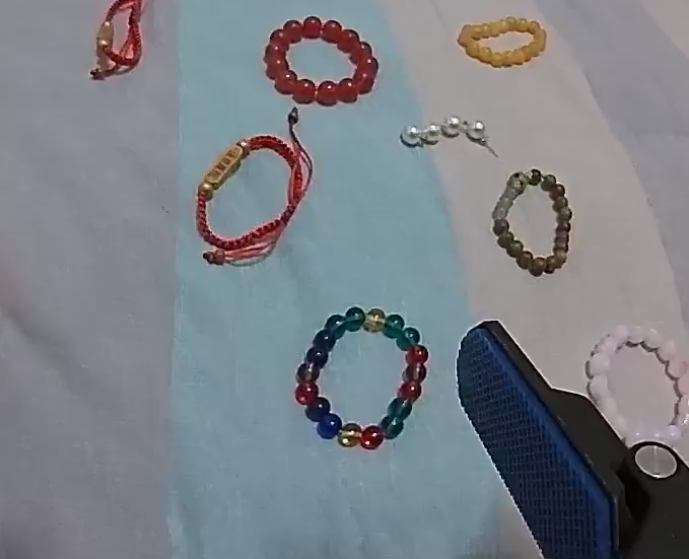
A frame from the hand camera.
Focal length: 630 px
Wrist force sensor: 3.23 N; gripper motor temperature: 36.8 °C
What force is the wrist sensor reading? The wrist force sensor is reading 3.23 N.
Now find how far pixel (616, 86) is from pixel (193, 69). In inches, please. 12.4 inches
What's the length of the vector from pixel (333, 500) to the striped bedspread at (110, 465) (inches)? 3.6 inches
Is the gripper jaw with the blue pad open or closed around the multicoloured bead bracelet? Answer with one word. Open
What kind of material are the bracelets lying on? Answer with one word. Fabric
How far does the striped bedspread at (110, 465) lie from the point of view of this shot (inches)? 9.3 inches
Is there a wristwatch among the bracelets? No, there is no wristwatch among them.
